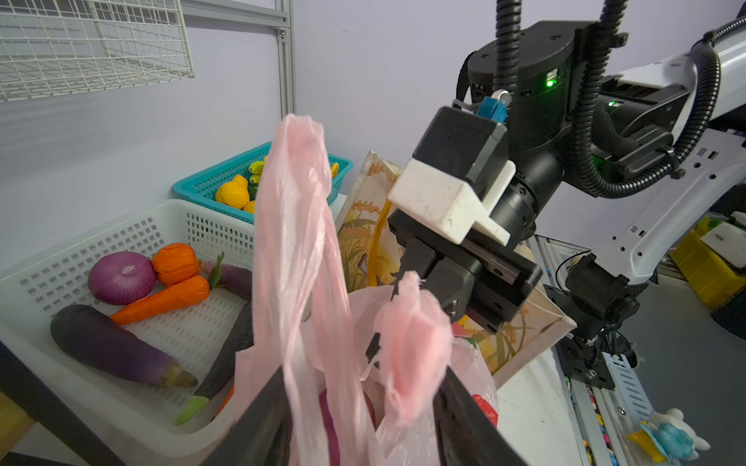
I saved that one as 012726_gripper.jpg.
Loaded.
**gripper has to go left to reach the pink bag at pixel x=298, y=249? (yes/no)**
yes

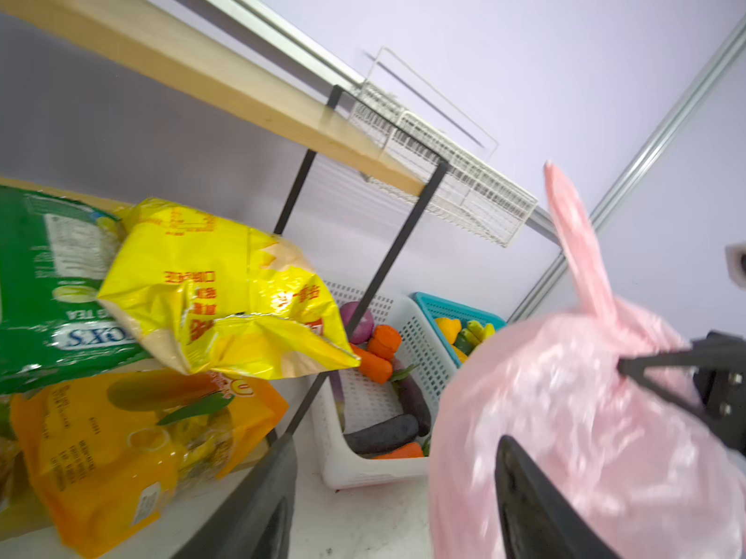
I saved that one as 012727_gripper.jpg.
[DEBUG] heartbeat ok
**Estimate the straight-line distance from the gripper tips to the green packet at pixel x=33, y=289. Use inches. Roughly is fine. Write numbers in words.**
nine inches

